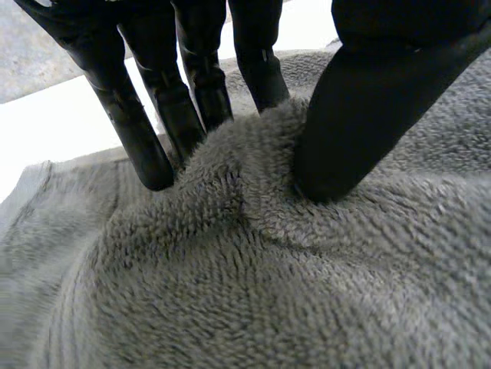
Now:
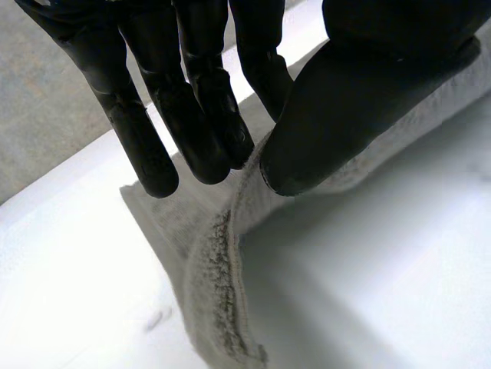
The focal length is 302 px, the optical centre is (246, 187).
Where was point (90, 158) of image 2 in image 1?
out of view
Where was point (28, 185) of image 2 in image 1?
out of view
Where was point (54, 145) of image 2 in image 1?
out of view
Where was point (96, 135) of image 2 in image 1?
out of view
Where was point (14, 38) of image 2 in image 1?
out of view
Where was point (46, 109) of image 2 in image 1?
out of view
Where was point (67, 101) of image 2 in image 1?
out of view
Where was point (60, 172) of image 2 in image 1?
out of view
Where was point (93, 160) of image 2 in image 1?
out of view
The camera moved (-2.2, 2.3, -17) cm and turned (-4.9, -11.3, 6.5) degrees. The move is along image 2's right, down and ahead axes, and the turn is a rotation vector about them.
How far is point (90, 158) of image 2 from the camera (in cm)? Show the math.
Match in image 1: out of view, so can't triangulate
Estimated depth ≈ 62.7 cm
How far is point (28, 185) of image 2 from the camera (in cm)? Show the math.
Match in image 1: out of view, so can't triangulate
Estimated depth ≈ 66.6 cm
